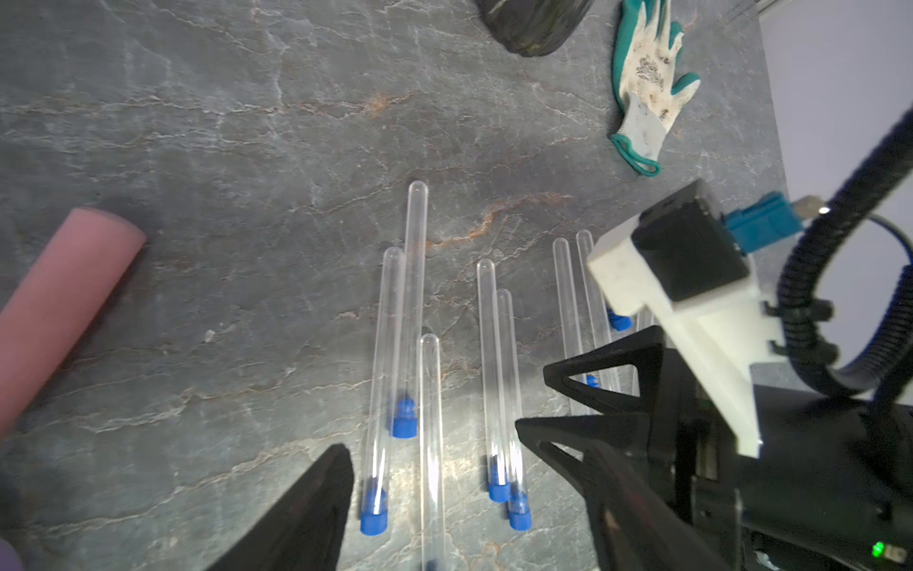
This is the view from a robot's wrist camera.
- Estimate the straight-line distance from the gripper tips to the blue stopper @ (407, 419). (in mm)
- Approx. 116 millimeters
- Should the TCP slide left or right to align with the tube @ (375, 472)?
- Left
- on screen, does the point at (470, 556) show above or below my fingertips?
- Below
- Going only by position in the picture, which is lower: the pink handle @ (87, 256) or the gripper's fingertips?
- The gripper's fingertips
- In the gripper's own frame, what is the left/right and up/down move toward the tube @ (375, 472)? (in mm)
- Left 52 millimeters and down 99 millimeters
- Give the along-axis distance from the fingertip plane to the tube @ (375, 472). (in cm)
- Approx. 6.4 centimeters
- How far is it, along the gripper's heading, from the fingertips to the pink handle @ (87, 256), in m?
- Approx. 0.066 meters
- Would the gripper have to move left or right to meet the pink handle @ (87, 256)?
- Left
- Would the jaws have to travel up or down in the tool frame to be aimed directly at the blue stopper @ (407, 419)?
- Down
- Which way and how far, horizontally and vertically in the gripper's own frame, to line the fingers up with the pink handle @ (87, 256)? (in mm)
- Left 162 millimeters and up 35 millimeters
